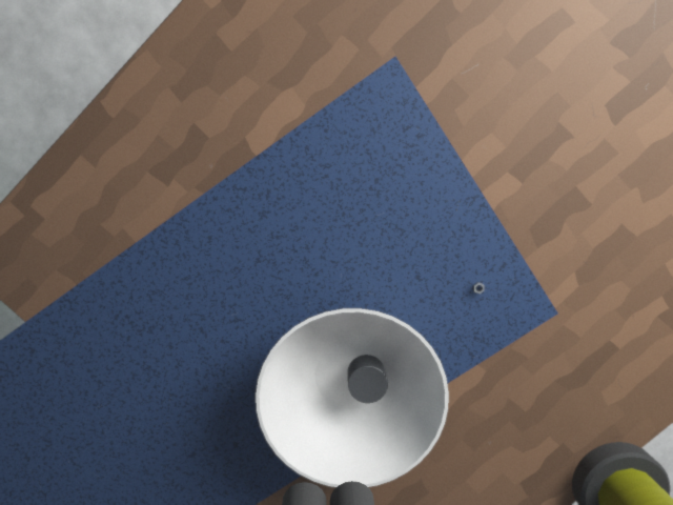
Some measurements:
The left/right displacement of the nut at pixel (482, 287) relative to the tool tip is 15 cm to the right.
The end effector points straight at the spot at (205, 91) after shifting 11 cm to the left and 18 cm up.
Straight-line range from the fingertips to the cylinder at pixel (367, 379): 29 cm.
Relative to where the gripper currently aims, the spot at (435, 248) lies 11 cm to the right and 3 cm up.
